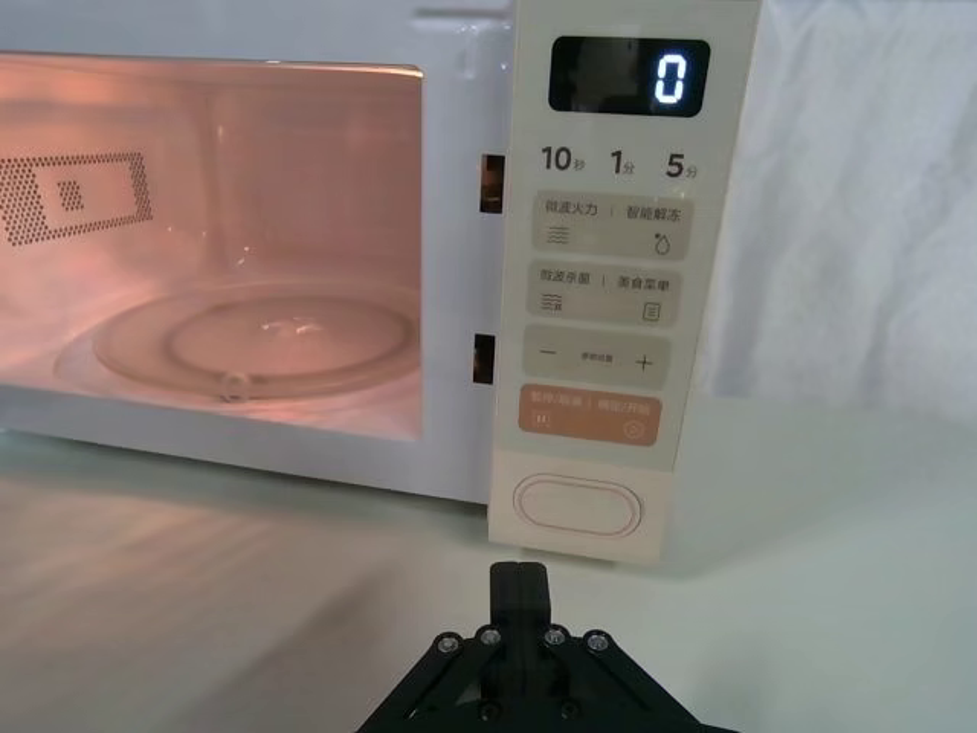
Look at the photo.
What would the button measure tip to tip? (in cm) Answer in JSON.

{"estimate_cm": 5.7}

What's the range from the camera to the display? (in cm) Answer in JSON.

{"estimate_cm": 20.3}

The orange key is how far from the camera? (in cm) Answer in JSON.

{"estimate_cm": 25.2}

